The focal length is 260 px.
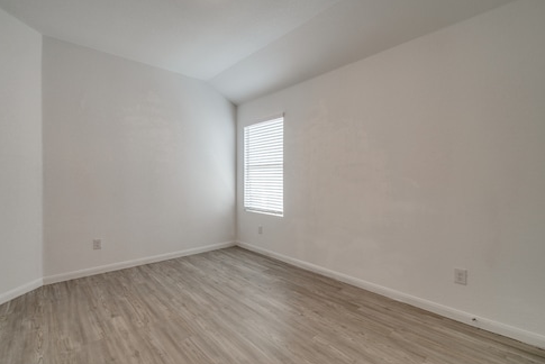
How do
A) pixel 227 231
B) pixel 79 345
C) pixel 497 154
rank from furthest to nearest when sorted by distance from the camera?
1. pixel 227 231
2. pixel 497 154
3. pixel 79 345

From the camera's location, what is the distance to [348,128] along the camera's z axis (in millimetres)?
2989

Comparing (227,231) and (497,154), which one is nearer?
(497,154)

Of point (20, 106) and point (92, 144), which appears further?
point (92, 144)

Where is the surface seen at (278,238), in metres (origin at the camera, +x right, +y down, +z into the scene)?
(0.04, 0.83, 3.77)

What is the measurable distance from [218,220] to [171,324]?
7.59ft

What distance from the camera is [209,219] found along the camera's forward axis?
13.5 feet

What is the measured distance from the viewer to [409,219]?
2558 mm

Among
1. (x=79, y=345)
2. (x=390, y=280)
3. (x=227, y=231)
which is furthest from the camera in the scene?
(x=227, y=231)

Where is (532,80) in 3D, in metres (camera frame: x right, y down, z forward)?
(1.74, -0.69, 2.02)

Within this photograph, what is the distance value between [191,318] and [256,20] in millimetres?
2815

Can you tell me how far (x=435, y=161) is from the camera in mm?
2413

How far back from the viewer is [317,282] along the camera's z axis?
2.99 m

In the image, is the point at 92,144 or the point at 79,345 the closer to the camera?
the point at 79,345

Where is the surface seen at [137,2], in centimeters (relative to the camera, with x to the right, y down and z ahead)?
(-121, -159, 216)

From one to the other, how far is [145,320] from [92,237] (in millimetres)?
1532

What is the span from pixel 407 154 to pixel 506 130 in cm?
65

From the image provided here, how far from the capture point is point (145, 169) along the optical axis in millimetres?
3362

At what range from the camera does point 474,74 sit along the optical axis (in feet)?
7.32

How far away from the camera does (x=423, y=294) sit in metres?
2.48

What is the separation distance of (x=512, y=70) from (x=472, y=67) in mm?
237

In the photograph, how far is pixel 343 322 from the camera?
7.09 ft

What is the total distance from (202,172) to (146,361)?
9.22ft
